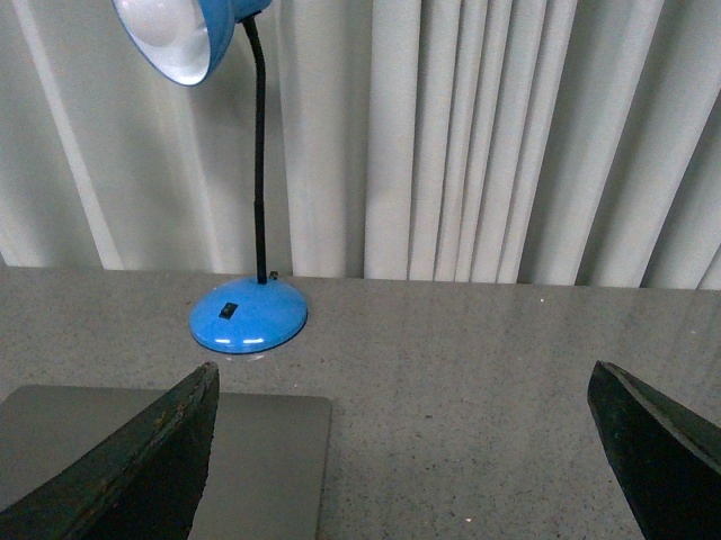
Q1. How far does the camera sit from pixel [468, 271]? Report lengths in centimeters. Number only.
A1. 62.0

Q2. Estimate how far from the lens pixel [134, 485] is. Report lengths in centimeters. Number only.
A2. 6.7

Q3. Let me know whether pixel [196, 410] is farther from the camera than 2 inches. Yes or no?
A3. yes

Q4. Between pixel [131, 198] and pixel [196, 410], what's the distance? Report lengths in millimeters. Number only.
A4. 604

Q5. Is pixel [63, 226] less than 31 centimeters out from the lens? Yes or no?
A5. no

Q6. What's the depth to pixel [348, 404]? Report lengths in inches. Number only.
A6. 16.9

